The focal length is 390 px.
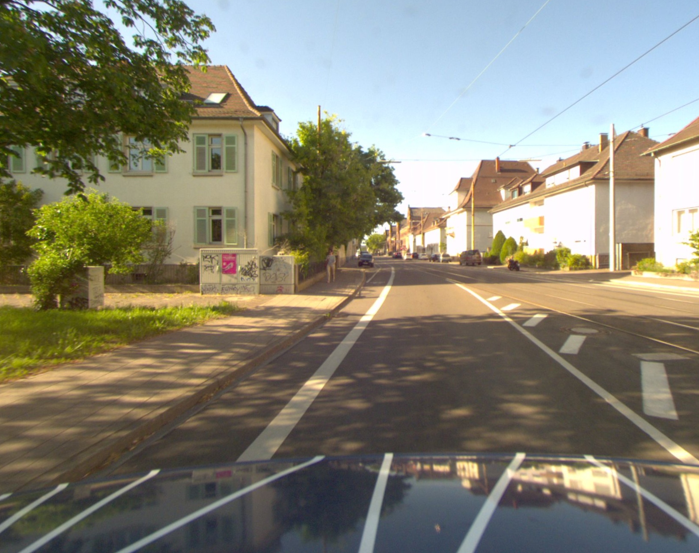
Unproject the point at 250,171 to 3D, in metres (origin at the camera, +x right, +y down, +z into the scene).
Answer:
(-4.45, -4.84, 18.24)

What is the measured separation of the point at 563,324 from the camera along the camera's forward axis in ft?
25.0

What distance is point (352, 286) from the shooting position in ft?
62.1

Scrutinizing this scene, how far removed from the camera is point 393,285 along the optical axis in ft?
61.4

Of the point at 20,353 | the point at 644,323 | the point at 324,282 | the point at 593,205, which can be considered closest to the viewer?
the point at 20,353

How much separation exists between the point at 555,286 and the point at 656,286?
16.0 feet

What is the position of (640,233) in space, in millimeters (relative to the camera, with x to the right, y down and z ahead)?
(22882, -3349, 28143)

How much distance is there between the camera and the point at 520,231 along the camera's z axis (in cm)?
4292

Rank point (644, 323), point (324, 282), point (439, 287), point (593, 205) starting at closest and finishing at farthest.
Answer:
point (644, 323) < point (439, 287) < point (324, 282) < point (593, 205)

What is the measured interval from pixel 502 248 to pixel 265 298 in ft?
116

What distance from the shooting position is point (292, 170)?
2556cm

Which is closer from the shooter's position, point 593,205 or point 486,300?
point 486,300

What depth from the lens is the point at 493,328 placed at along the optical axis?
7621 millimetres

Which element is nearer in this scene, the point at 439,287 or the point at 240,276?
the point at 240,276

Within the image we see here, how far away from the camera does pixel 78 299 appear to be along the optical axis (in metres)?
10.3

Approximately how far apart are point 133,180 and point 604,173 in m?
31.0

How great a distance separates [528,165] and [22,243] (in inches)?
2578

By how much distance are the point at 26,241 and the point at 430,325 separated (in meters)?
18.9

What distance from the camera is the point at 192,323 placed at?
884 cm

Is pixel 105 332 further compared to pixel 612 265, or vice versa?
pixel 612 265

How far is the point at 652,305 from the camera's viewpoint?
9.80m

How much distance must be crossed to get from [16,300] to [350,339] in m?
12.8

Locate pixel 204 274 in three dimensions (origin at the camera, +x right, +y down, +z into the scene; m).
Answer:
(-4.89, -0.10, 14.06)
